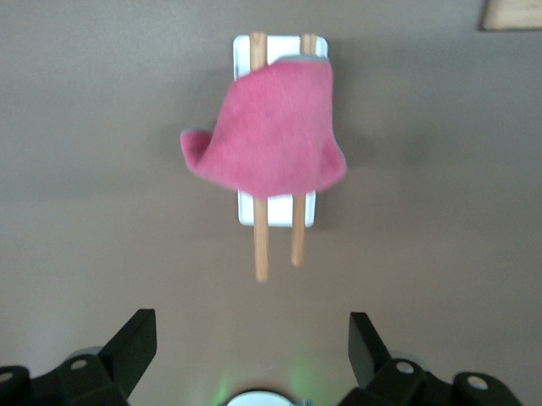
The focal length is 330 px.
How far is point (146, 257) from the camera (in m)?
0.510
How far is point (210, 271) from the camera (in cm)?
52.1
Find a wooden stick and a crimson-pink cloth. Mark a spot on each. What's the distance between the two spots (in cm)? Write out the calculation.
Wooden stick: at (258, 38), depth ≈ 26.2 cm
Crimson-pink cloth: at (272, 145), depth ≈ 28.8 cm
Gap in the image plane ≈ 8.3 cm
Depth gap = 28.8 - 26.2 = 2.6 cm
Total distance = sqrt(gap in the image plane^2 + depth gap^2) = sqrt(8.3^2 + 2.6^2) = 8.7 cm
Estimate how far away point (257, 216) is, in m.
0.327
